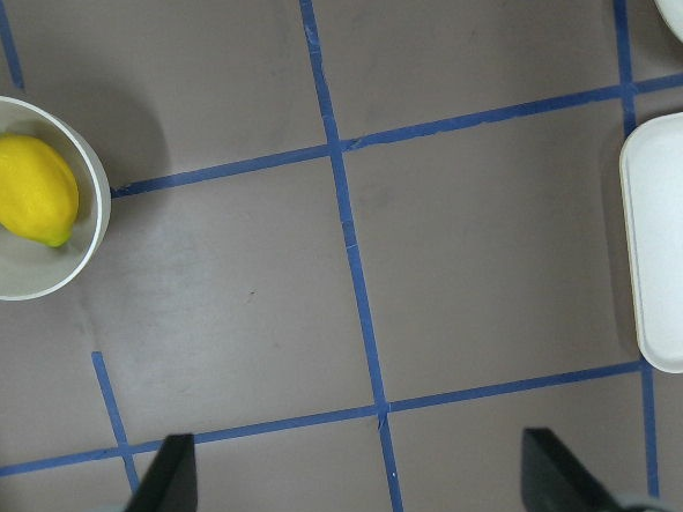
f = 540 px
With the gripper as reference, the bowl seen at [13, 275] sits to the left.
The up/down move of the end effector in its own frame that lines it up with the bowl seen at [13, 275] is 0.7 centimeters up.
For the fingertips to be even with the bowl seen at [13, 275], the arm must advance 27.0 centimeters.
